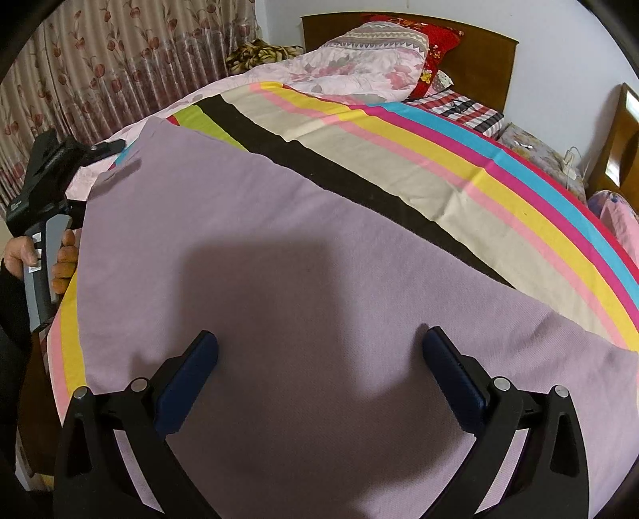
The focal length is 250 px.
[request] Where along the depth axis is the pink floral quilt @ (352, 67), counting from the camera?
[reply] About 80.3 centimeters.
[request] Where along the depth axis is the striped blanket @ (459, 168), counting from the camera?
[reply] About 21.5 centimeters.
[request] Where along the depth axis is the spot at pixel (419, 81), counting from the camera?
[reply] About 75.1 centimeters.
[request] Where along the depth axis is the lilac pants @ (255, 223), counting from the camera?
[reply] About 15.5 centimeters.
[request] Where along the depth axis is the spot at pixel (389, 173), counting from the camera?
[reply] About 20.5 centimeters.
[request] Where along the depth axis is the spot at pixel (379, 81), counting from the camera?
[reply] About 69.7 centimeters.
